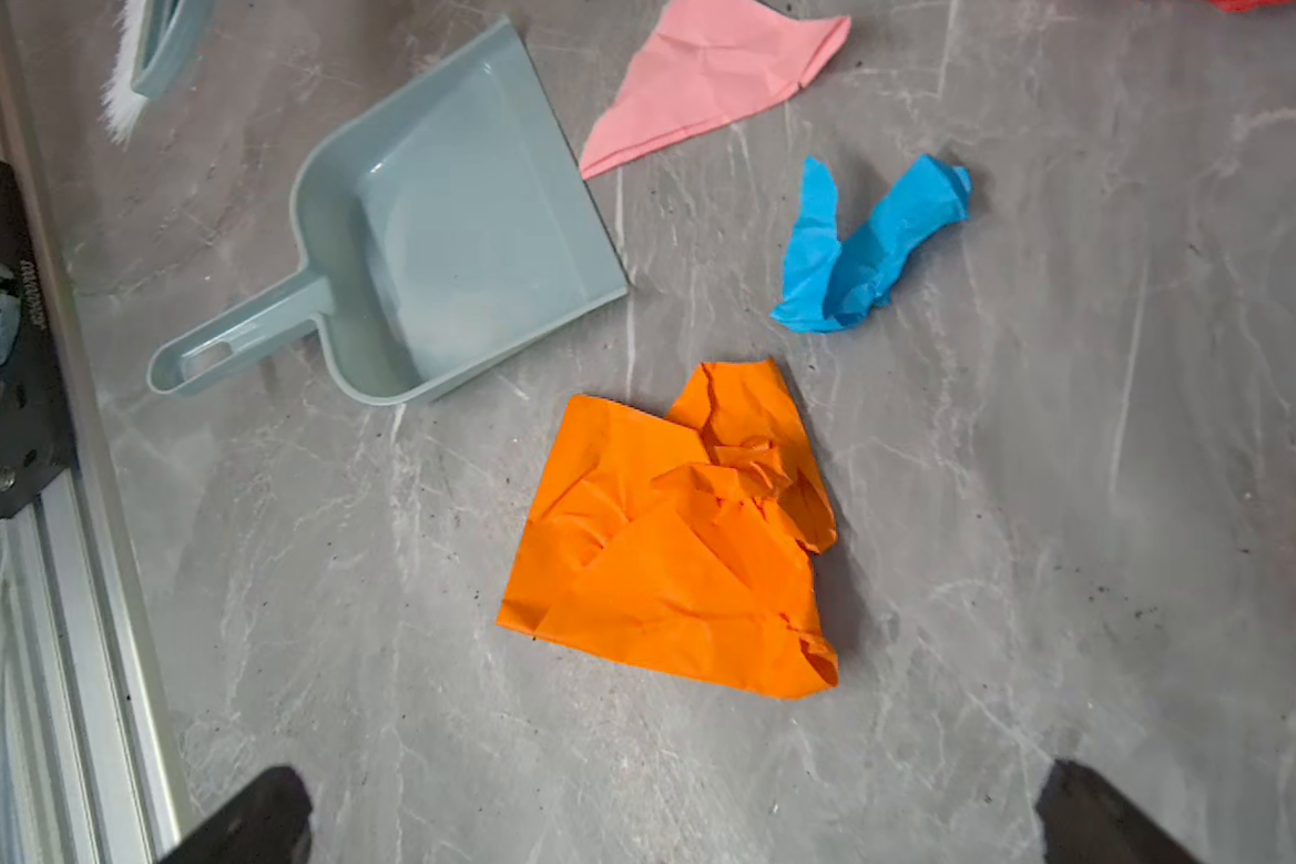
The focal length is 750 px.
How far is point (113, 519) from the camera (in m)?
0.35
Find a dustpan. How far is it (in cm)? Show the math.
Position in the image: (458, 253)
Endpoints: (150, 381), (570, 154)
Size in pixels = sqrt((570 - 150)^2 + (381 - 154)^2) = 477 px
True size: about 19.0 cm
Depth = focal length * true size / size in pixels = 750 * 19.0 / 477 = 29.9 cm
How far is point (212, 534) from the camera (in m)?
0.33
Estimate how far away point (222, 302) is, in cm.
35.1
